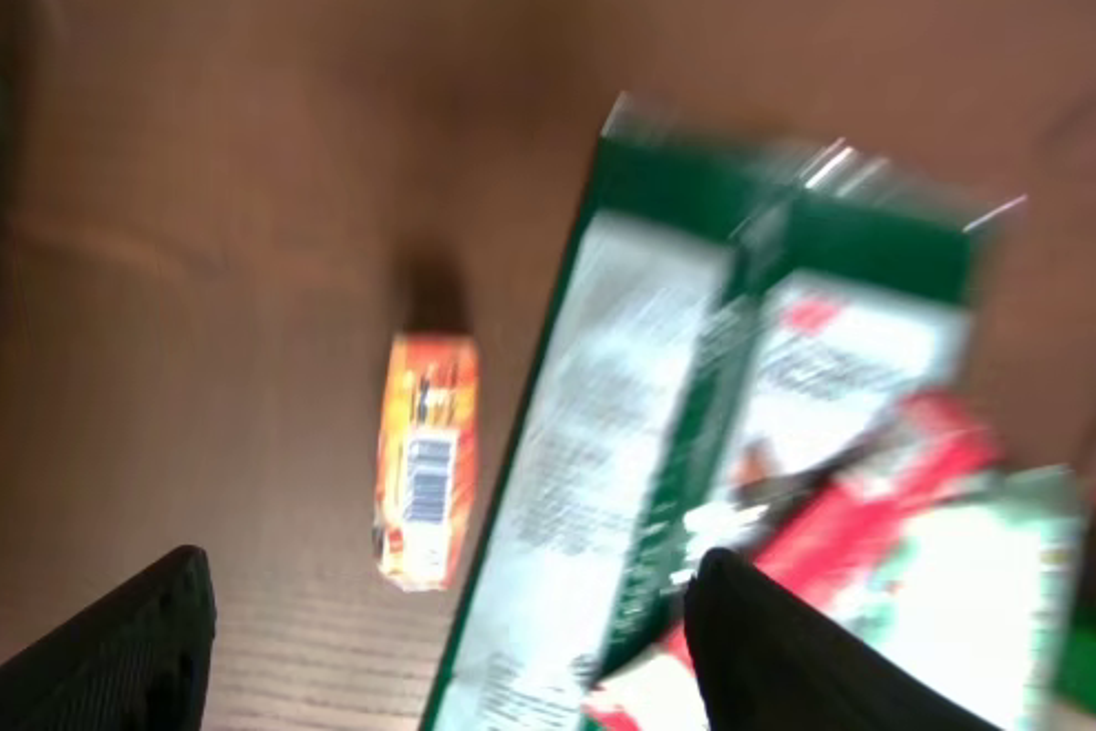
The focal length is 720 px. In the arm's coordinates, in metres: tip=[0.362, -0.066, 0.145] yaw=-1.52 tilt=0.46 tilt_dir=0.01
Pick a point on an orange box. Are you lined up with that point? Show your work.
Orange box: pixel (426, 484)
Going straight down, the gripper lands at: (430, 450)
Gap right in the image ≈ -0.002 m
Gap up in the image ≈ -0.010 m
Image right, in the arm's axes = (cos(yaw), sin(yaw)) = (cos(-1.52), sin(-1.52)) = (0.051, -0.999)
Image up, in the arm's axes = (-sin(yaw), cos(yaw)) = (0.999, 0.051)
Move = gap right · image right + gap up · image up = -0.002 · (0.051, -0.999) + (-0.010) · (0.999, 0.051) = (-0.010, 0.001) m
New position = tip + move = (0.362, -0.066) + (-0.010, 0.001) = (0.352, -0.065) m
Length of the move = √((-0.010)² + 0.001²) = 0.010 m
Lined up (within 0.02 m)? 0.010 < 0.02, so yes
